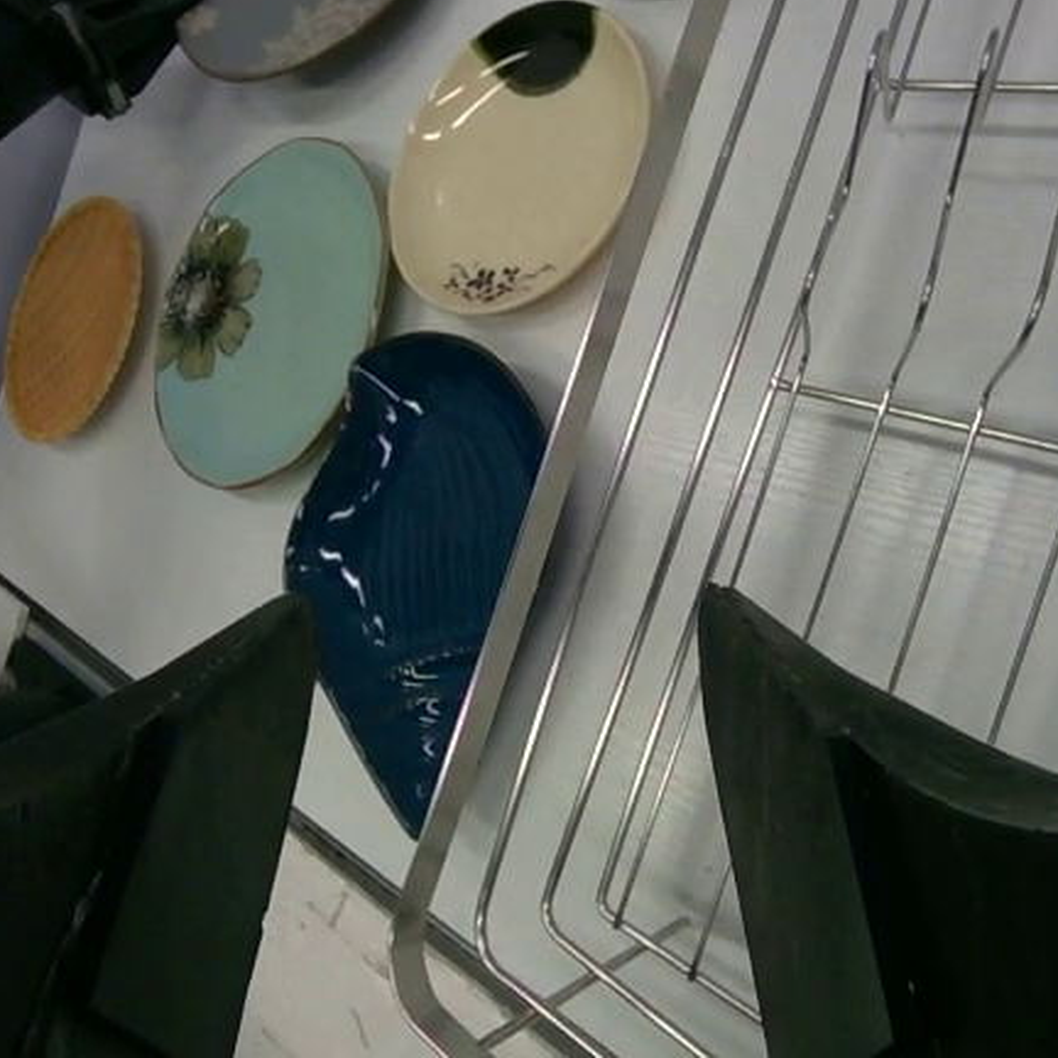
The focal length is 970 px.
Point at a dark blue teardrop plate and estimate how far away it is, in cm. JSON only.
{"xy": [402, 537], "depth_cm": 43.2}
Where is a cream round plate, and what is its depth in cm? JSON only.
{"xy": [513, 182], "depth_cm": 45.6}
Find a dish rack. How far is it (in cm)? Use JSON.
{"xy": [995, 444], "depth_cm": 30.5}
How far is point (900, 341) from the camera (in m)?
0.330
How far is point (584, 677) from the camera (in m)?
0.384
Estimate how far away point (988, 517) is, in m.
0.302
